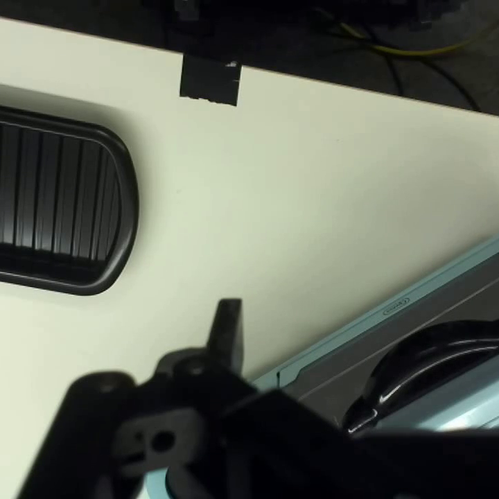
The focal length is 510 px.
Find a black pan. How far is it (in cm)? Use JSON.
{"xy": [0, 187], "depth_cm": 45.5}
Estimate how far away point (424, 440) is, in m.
0.095
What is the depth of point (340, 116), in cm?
44.7
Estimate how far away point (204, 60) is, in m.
0.436
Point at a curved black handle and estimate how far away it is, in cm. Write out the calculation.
Position in the image: (422, 346)
Edge pixels: (408, 337), (436, 387)
Size in the image = √((436 − 408)² + (387 − 337)²) = 57 px
Physical size ≈ 3.7 cm
Distance from the camera = focal length × physical size ÷ size in the image = 510 × 3.7 ÷ 57 = 33.1 cm
